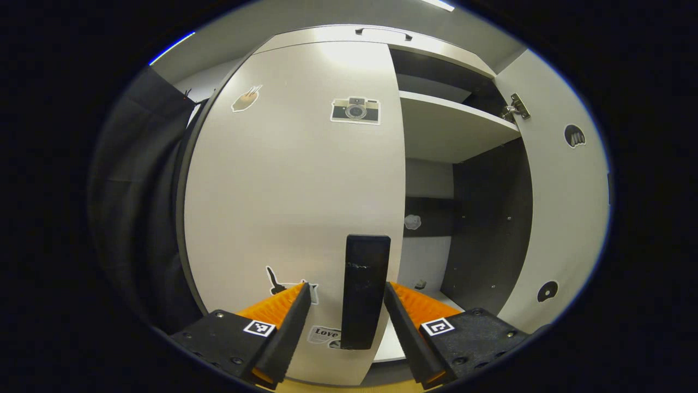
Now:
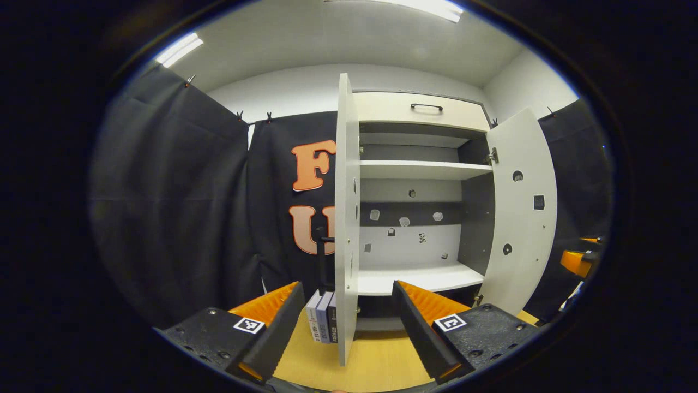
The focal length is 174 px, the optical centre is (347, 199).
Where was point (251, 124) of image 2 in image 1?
[197, 104]
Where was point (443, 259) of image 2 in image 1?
[414, 290]
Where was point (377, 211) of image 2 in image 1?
hidden
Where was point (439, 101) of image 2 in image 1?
[409, 27]
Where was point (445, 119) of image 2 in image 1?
[420, 40]
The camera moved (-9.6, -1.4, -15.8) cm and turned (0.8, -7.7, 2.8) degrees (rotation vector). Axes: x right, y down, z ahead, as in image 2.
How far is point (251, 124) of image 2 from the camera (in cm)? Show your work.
Same point in image 1: (197, 104)
Lens distortion: too large to triangulate
Estimated depth ≈ 51.5 cm
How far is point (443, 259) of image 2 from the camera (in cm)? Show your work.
Same point in image 1: (414, 290)
Lens distortion: too large to triangulate
Estimated depth ≈ 35.2 cm
